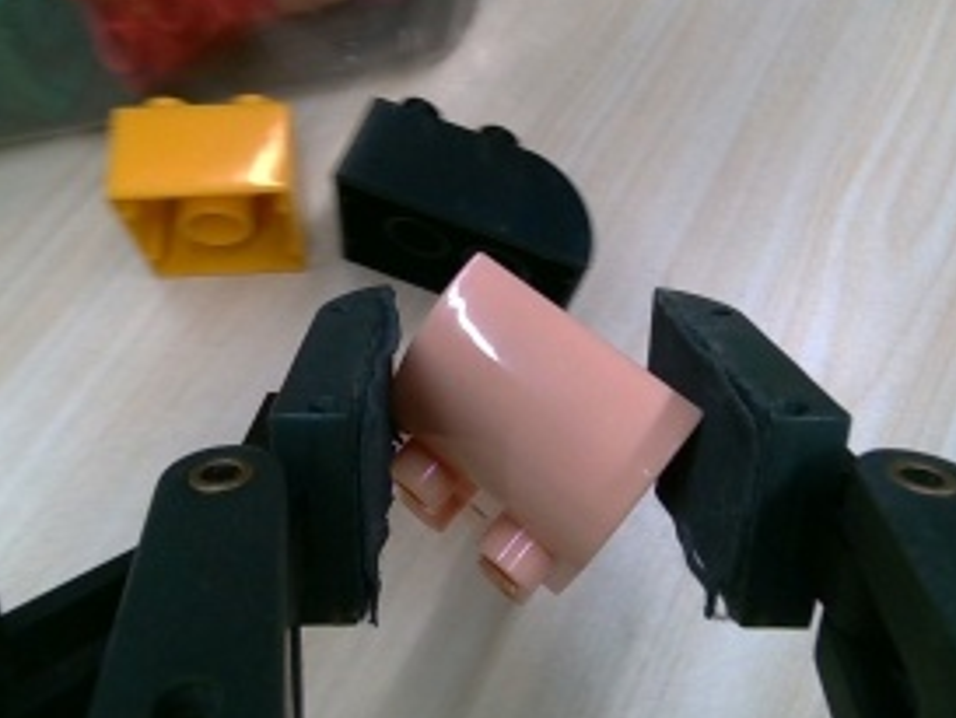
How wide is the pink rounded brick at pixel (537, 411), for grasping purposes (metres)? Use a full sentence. The estimated width of the pink rounded brick at pixel (537, 411) is 0.033 m.
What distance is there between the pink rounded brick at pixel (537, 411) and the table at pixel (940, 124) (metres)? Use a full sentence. The pink rounded brick at pixel (537, 411) and the table at pixel (940, 124) sit about 0.161 m from each other.
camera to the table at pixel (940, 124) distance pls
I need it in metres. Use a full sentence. The table at pixel (940, 124) sits 0.189 m from the camera.
